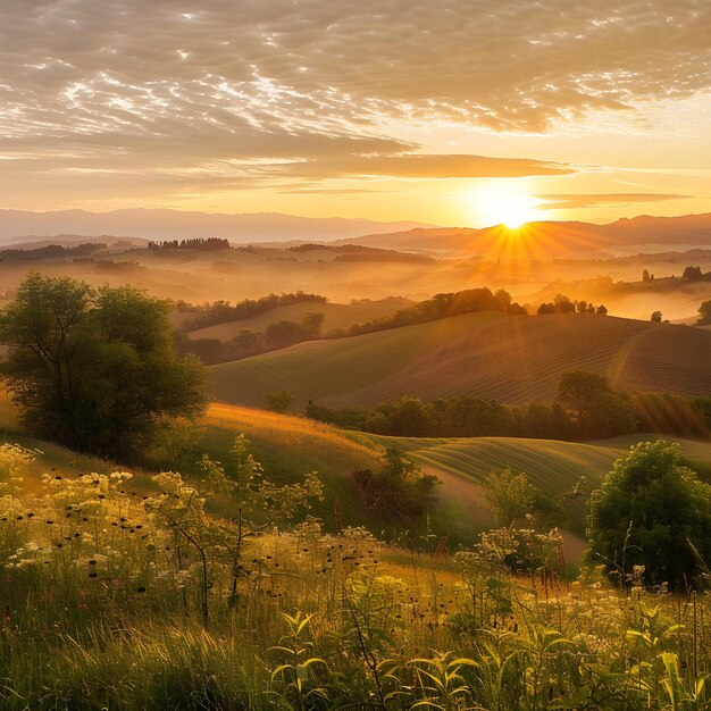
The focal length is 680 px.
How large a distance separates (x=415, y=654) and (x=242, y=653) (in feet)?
4.61

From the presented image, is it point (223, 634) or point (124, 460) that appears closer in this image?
point (223, 634)

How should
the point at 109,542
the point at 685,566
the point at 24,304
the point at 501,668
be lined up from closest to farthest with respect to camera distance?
the point at 501,668
the point at 109,542
the point at 685,566
the point at 24,304

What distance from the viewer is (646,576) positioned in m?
23.2

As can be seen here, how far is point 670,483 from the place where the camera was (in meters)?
23.7

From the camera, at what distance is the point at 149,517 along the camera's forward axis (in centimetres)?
827

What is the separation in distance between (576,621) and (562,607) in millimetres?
828

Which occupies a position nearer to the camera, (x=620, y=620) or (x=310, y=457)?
(x=620, y=620)

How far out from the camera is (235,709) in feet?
16.0

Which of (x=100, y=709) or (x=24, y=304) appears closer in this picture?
(x=100, y=709)

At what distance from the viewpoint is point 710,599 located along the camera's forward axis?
695 centimetres

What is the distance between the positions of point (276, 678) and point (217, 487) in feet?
17.9

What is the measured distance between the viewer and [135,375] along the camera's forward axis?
31641 mm

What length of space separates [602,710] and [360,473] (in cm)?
3305

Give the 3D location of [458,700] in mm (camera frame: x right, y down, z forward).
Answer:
(680, 2280, 4488)

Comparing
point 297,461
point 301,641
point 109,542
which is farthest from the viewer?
point 297,461

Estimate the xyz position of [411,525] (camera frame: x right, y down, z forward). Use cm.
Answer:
(291, 880, 3516)

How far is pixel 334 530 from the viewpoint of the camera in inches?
1139

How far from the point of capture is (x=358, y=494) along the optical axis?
1407 inches

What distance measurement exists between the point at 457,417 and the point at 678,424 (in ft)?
81.2

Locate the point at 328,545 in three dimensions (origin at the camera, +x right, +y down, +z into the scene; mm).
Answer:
(-333, 2370, 8453)

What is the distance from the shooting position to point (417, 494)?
3734 centimetres

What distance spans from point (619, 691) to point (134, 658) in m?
3.55
